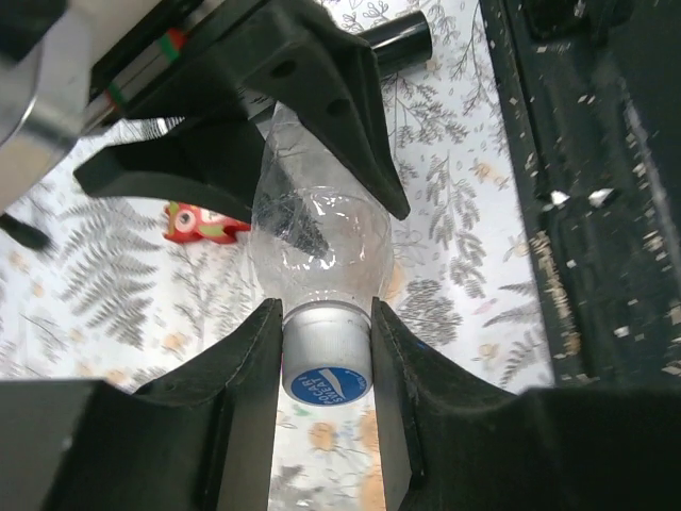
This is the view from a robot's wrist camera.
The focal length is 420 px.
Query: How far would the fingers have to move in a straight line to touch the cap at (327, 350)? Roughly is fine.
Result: ~2 cm
